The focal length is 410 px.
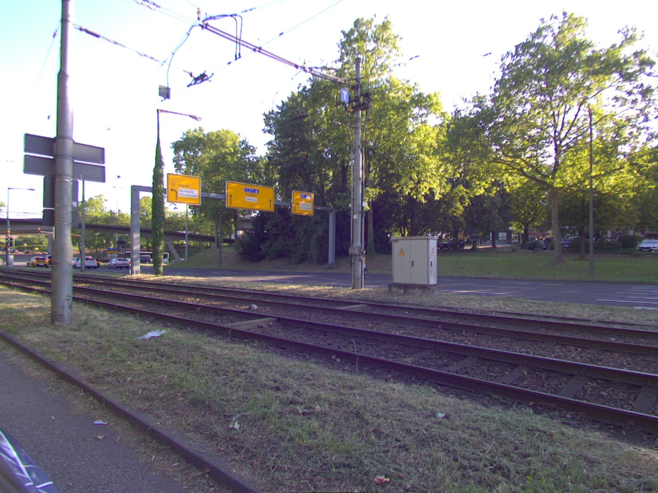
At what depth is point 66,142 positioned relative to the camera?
7.95 metres

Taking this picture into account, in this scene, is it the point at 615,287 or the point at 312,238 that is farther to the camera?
the point at 312,238

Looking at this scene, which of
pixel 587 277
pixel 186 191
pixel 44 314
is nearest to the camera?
pixel 44 314

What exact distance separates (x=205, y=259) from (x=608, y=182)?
50136 millimetres

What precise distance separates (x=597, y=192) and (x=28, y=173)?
33.0 metres

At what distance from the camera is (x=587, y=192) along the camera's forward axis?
30290 millimetres

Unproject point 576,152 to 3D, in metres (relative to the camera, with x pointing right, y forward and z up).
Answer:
(15.49, 25.36, 5.71)

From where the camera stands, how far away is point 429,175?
37805mm

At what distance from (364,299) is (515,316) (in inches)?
182

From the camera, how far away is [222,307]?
12002 mm

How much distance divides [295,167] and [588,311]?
4001 cm

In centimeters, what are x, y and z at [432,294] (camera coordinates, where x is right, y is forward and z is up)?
(308, 1218, -139)

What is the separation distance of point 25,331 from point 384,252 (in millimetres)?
36777

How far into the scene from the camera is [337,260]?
4202cm

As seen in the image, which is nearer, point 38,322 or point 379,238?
point 38,322

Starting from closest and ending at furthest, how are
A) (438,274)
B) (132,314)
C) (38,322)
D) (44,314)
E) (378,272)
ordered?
1. (38,322)
2. (44,314)
3. (132,314)
4. (438,274)
5. (378,272)

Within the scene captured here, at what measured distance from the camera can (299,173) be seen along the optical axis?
1778 inches

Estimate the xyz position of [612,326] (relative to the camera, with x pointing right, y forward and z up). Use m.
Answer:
(5.33, 7.59, -1.46)

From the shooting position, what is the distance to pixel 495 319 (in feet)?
29.9

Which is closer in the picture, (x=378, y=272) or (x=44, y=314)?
(x=44, y=314)

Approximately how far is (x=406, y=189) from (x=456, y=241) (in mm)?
12718

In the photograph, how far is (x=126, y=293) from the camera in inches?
655

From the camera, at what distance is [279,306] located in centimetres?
1189
